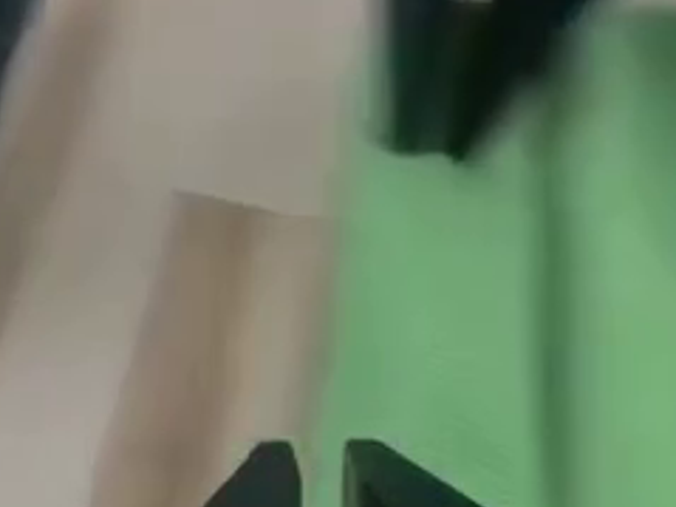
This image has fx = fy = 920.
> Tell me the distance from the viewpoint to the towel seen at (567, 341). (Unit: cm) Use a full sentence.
The distance between the lens and the towel seen at (567, 341) is 22.7 centimeters.
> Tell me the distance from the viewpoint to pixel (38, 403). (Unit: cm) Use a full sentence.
The distance between the lens and pixel (38, 403) is 21.1 centimeters.
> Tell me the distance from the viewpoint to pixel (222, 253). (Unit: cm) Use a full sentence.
The distance between the lens and pixel (222, 253) is 23.4 centimeters.
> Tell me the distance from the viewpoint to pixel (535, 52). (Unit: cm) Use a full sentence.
The distance between the lens and pixel (535, 52) is 22.3 centimeters.
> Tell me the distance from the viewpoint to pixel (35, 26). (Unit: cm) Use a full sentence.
The distance between the lens and pixel (35, 26) is 26.2 centimeters.
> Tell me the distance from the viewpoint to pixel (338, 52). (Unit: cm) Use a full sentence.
The distance between the lens and pixel (338, 52) is 26.6 centimeters.
